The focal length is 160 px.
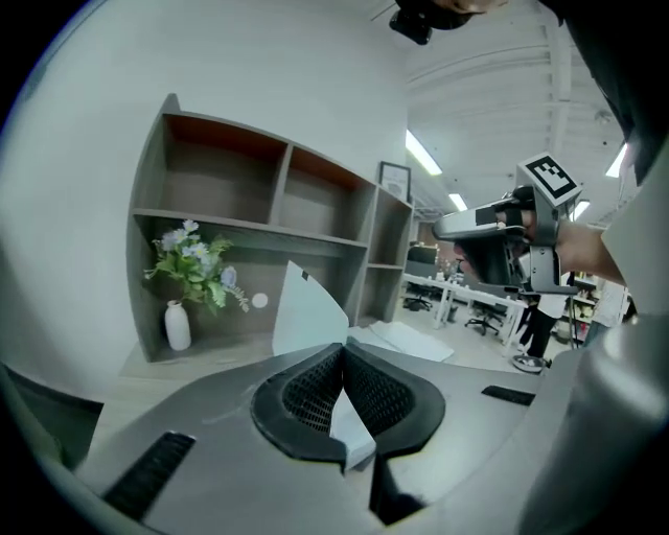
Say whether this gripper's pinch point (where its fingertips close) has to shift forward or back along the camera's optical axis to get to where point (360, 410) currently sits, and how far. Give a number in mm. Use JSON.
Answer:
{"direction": "back", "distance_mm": 30}

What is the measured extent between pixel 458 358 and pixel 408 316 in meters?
1.28

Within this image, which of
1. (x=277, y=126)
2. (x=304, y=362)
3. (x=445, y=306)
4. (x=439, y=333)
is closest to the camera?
(x=304, y=362)

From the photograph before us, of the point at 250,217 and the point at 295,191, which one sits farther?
the point at 295,191

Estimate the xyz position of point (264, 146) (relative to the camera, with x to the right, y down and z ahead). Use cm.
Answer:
(-18.4, -30.3, 31.9)

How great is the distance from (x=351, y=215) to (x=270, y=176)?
0.32 meters

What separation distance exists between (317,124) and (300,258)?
0.49m

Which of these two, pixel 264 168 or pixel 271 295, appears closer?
pixel 264 168

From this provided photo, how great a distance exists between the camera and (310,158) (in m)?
0.37

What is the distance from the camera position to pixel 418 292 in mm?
3666

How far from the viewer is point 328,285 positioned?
2.012ft

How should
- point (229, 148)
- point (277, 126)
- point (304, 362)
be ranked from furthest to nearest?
point (277, 126) > point (229, 148) > point (304, 362)

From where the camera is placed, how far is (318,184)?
50.8 centimetres

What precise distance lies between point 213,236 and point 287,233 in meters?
0.20

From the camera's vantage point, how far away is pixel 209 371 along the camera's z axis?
10.35 inches

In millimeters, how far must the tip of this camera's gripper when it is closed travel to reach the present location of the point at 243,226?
311

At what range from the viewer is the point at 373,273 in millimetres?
759

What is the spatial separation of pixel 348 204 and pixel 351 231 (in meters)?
0.11

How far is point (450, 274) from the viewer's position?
2.38 m

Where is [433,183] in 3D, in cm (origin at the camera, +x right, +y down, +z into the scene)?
(216.4, -191.2, 303.2)

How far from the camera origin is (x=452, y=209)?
399.8cm

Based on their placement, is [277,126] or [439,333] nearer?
[277,126]

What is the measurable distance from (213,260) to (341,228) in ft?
1.43

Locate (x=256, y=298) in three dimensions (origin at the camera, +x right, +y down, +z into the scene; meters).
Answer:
(-0.257, 0.099, 0.461)

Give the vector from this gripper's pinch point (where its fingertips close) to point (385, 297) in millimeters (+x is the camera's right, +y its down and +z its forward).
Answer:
(223, 95, 641)

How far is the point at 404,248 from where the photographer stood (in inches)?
27.02

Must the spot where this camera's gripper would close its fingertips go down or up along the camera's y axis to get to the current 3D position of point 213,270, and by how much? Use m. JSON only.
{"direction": "up", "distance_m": 0.047}
